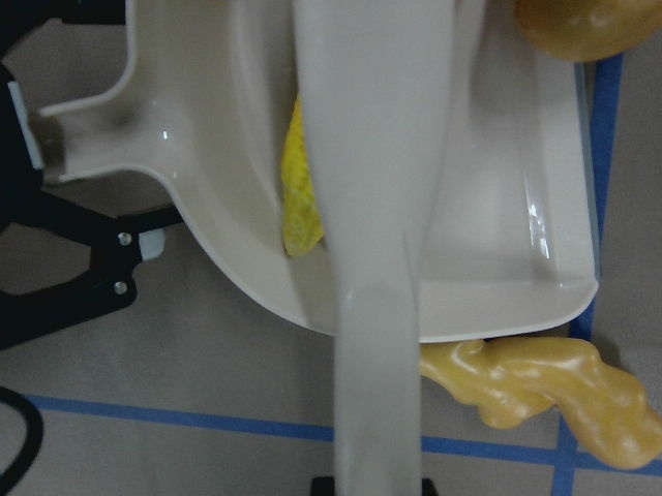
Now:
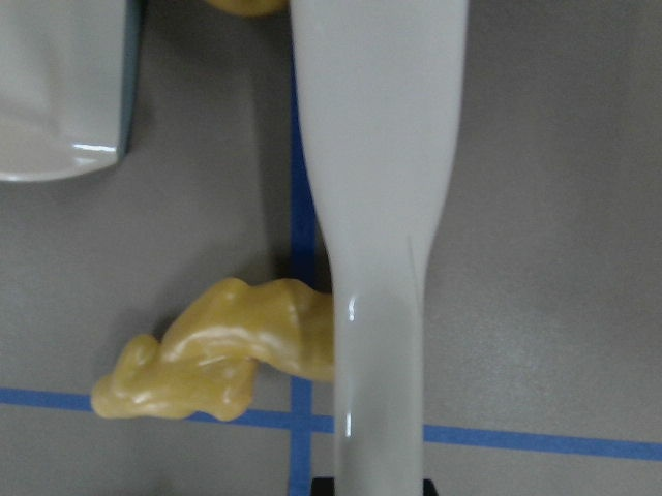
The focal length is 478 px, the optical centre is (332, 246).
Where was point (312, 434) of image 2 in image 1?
[576, 470]
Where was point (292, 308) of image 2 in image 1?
[592, 354]
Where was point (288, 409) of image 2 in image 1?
[553, 447]
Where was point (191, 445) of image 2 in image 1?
[461, 479]
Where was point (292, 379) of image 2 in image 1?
[563, 419]
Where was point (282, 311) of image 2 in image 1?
[584, 356]
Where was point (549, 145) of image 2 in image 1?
out of view
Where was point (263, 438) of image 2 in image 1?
[530, 474]
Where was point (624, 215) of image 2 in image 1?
out of view
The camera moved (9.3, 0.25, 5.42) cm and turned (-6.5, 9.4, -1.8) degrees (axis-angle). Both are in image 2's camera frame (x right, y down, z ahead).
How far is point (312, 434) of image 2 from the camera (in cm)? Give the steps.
In image 1: (576, 470)
Lens distortion: small
With the camera's turn undone = (576, 470) rotated by (6.5, -9.4, 1.8) degrees = (470, 401)
Parallax in x = 470 - 312 = 158 px
Pixels from centre = 470 - 332 = 138 px
Depth = (focal length · move right - pixels from centre · move ahead) / parallax = (478 · 9.3 - 138 · 5.42) / 158 = (4445.4 - 747.96) / 158 = 3697.44 / 158 = 23.4 cm
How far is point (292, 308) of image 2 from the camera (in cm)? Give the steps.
In image 1: (592, 354)
Lens distortion: small
With the camera's turn undone = (592, 354) rotated by (6.5, -9.4, 1.8) degrees = (492, 299)
Parallax in x = 492 - 292 = 200 px
Pixels from centre = 492 - 332 = 160 px
Depth = (focal length · move right - pixels from centre · move ahead) / parallax = (478 · 9.3 - 160 · 5.42) / 200 = (4445.4 - 867.2) / 200 = 3578.2 / 200 = 17.9 cm
